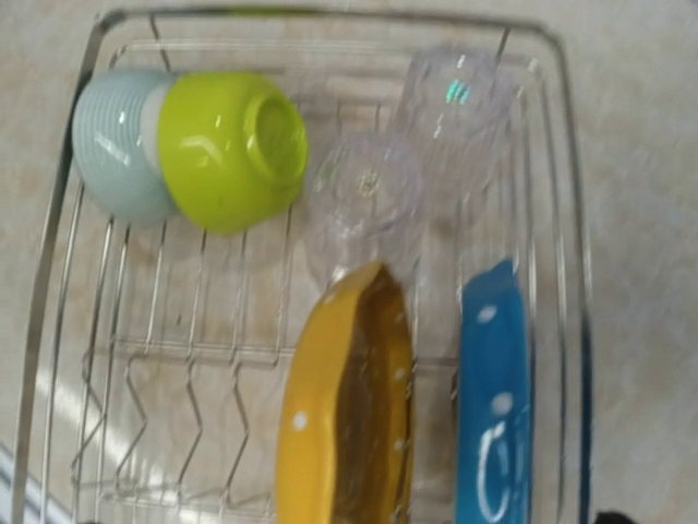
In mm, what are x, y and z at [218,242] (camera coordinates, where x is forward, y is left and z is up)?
(410, 93, 14)

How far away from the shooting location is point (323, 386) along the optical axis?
7.74 inches

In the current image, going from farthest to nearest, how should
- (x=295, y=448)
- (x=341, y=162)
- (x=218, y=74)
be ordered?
(x=218, y=74) → (x=341, y=162) → (x=295, y=448)

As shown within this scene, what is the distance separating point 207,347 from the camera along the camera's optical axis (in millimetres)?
391

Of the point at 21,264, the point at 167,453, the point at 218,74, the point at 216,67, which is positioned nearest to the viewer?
the point at 218,74

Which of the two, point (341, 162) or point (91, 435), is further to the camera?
point (91, 435)

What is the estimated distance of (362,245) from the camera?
30.5 cm

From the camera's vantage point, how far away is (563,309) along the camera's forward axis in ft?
1.266

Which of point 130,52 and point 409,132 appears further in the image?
point 130,52

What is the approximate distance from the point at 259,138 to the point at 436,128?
0.103 metres

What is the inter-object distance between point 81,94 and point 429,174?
0.741 feet

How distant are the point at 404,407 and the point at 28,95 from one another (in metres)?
0.413

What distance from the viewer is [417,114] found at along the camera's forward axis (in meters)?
0.314

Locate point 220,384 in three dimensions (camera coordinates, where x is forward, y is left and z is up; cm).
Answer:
(38.4, 8.7, -8.7)

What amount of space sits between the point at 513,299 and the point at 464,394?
4.5cm

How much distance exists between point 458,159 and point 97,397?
0.302 m

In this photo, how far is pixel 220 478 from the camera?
14.50 inches

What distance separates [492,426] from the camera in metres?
0.187

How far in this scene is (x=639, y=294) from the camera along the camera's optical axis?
398mm

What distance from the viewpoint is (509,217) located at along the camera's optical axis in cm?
41.3

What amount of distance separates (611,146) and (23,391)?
45.7cm

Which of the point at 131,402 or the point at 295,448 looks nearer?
the point at 295,448

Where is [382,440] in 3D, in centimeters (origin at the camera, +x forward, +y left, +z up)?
(35.0, -2.5, -11.5)
